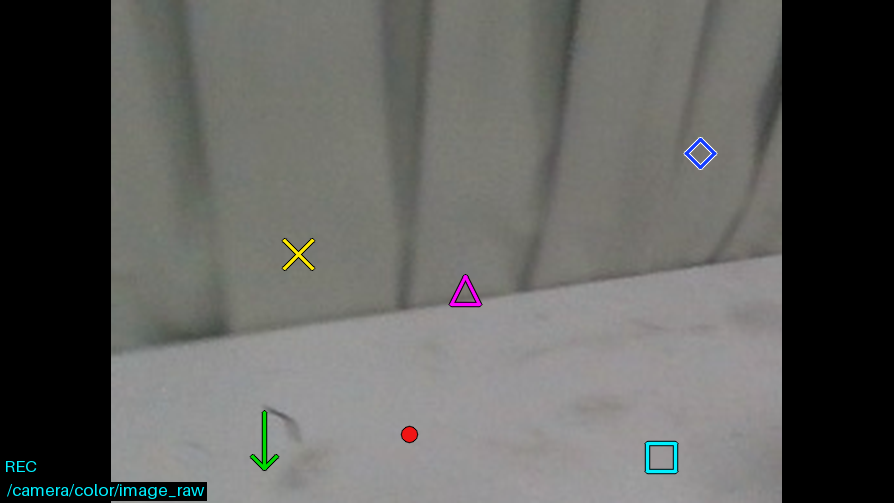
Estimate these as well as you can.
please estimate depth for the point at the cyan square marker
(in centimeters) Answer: About 57.8 cm
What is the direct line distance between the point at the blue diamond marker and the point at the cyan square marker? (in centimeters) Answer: About 20.1 cm
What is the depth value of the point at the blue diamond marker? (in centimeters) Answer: About 65.4 cm
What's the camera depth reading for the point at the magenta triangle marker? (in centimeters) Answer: About 69.2 cm
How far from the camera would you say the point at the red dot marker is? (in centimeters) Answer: About 59.5 cm
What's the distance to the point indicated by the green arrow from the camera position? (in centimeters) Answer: About 57.5 cm
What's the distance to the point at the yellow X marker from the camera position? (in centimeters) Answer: About 62.8 cm
